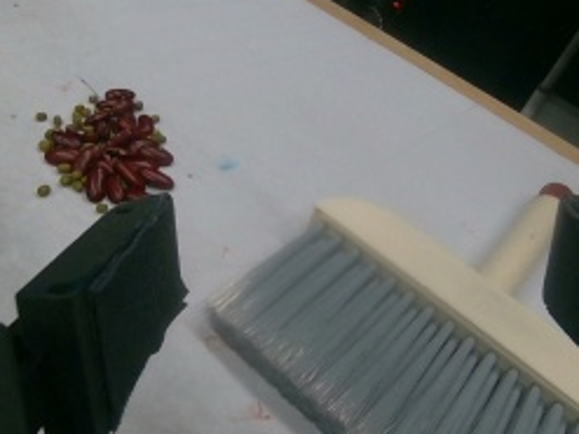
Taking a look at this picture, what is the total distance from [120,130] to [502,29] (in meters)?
1.687

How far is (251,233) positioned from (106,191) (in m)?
0.064

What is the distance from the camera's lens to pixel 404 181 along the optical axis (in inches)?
11.88

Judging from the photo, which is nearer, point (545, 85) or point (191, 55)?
point (191, 55)

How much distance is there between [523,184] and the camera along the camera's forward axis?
1.142ft

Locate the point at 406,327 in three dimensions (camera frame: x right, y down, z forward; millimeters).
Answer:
(45, 42, 194)

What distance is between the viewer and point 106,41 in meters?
0.321

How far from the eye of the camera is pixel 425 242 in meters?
0.223

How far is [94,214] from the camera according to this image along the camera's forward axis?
0.210m

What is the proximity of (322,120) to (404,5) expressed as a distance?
71.44 inches

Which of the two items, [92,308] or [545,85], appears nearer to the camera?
[92,308]

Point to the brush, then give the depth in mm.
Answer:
(434, 338), 190 mm

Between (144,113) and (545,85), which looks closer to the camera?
(144,113)

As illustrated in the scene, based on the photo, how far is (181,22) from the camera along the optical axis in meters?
0.375

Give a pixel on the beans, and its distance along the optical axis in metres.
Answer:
[109,148], 0.234 metres

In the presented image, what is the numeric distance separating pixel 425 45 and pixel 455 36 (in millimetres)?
136

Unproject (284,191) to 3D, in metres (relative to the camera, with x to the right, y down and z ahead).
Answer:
(-0.002, -0.013, 0.260)

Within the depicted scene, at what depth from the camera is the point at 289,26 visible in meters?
0.434

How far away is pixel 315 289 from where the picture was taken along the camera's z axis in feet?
0.643
